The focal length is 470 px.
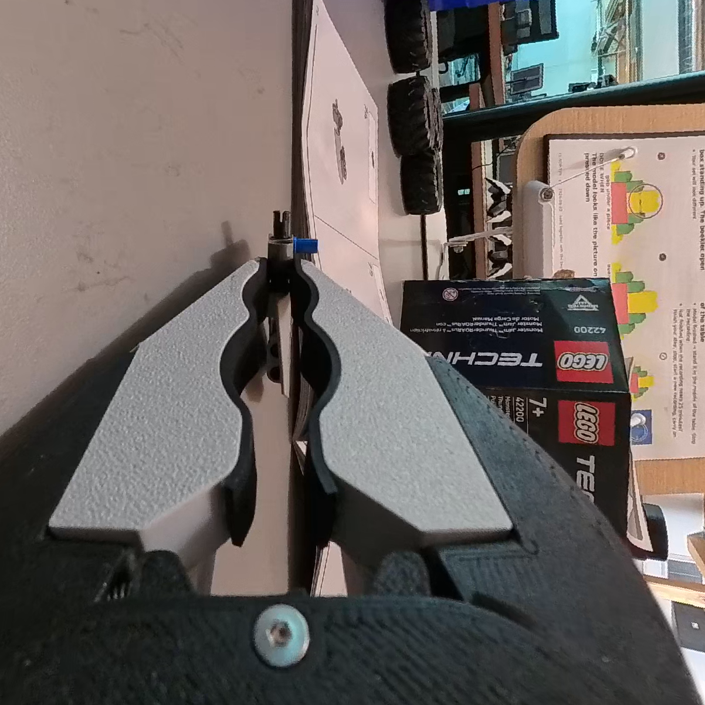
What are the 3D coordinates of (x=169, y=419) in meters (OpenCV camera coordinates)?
(-0.031, 0.011, 0.077)

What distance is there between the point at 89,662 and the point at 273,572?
135mm

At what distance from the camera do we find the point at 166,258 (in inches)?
4.42

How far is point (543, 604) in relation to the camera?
0.06 metres

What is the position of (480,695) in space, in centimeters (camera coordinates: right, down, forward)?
(1.1, 3.2, 5.2)

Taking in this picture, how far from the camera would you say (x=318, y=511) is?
0.08 meters

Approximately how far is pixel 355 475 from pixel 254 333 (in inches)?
1.79

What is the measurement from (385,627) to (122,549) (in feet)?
0.11

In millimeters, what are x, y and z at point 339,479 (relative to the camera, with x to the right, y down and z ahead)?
(-3, 18, 73)

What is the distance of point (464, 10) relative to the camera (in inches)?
62.34

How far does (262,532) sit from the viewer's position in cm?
16.6

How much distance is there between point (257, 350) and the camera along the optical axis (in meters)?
0.11

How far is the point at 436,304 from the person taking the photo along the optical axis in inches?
14.75

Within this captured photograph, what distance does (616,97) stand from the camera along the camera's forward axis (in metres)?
0.75

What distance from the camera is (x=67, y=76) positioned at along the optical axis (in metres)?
0.08
